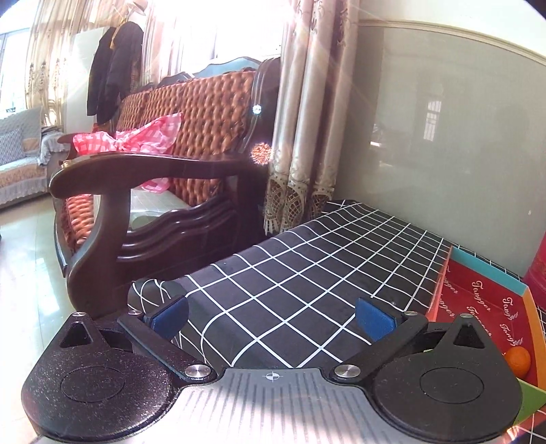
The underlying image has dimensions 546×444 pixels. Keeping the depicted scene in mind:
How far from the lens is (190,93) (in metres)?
0.872

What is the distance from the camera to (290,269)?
1.054 ft

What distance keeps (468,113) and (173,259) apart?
2.645 ft

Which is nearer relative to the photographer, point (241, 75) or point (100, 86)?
point (241, 75)

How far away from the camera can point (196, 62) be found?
3.709 ft

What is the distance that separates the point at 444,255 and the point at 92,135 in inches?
53.11

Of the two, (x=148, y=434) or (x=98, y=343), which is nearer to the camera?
(x=148, y=434)

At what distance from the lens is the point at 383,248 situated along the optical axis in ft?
1.347

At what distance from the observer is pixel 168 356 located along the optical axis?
66 mm

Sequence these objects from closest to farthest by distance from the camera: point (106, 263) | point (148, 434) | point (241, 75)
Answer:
point (148, 434), point (106, 263), point (241, 75)

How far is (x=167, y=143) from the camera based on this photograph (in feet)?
2.930

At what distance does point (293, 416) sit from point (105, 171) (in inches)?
19.58

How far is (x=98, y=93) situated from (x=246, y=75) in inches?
63.44

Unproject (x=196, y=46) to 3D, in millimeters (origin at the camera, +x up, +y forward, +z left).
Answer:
(1078, 1105, 431)

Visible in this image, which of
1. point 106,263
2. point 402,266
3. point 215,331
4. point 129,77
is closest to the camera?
point 215,331

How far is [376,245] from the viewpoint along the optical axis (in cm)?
42.1

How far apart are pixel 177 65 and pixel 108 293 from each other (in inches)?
54.32

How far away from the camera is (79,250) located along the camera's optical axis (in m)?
0.451

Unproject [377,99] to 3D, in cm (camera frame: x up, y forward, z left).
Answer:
(35.4, 55.2, -27.3)

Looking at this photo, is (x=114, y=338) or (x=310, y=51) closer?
(x=114, y=338)

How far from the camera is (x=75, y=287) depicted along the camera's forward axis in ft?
1.412

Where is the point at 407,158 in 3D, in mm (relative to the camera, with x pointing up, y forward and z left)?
(192, 545, -335)

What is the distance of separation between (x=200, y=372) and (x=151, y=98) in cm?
150.7
